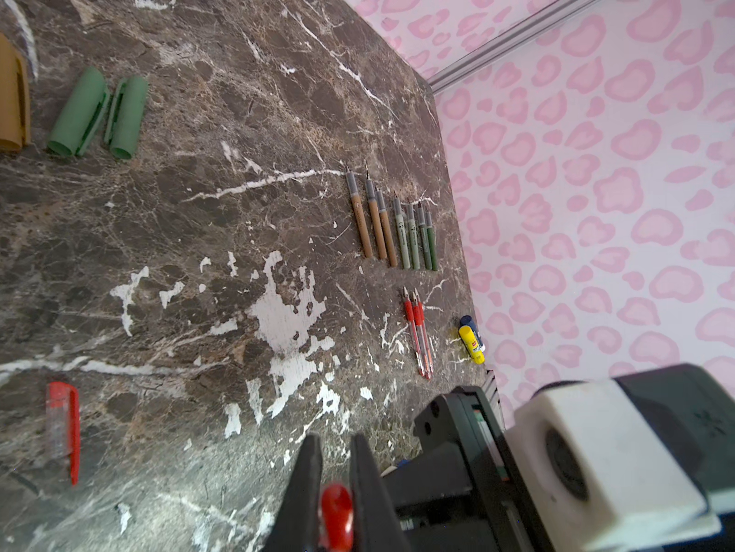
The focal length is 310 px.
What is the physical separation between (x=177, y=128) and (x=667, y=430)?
0.304 metres

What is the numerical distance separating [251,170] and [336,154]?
148 mm

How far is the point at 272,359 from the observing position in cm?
26.9

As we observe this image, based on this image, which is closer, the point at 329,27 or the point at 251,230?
the point at 251,230

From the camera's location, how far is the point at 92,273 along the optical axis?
0.557 feet

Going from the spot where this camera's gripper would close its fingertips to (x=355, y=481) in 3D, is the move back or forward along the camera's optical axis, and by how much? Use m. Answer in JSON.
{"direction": "back", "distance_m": 0.019}

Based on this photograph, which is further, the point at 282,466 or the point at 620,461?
the point at 282,466

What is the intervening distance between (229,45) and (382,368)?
0.379m

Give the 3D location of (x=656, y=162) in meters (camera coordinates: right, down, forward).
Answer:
(0.560, -0.208, 0.671)

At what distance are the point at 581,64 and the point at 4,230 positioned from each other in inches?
37.28

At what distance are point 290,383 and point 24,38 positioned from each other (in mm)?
286

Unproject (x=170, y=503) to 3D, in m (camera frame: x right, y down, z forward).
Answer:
(-0.128, 0.138, 0.187)

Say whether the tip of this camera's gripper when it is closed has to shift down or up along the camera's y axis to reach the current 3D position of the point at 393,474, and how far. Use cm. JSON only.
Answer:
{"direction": "down", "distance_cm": 3.5}

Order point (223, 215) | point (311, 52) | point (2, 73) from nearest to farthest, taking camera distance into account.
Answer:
point (2, 73) → point (223, 215) → point (311, 52)

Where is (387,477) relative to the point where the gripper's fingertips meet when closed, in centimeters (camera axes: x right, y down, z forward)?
(1.9, 3.6, 4.8)

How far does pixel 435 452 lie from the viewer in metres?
0.152

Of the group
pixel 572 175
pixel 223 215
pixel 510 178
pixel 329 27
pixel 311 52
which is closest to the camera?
pixel 223 215

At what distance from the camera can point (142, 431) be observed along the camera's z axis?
7.06 inches

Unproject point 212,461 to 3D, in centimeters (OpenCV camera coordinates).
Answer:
(-11.3, 12.6, 21.3)

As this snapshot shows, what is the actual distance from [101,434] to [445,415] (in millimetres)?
195

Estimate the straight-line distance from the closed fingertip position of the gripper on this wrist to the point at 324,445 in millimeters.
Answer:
238

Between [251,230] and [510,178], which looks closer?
[251,230]

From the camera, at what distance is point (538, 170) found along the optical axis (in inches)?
30.52

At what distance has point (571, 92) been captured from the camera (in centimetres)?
72.7

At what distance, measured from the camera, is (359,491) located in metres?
0.072

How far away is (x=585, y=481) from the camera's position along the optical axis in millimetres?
89

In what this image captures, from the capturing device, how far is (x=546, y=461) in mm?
105
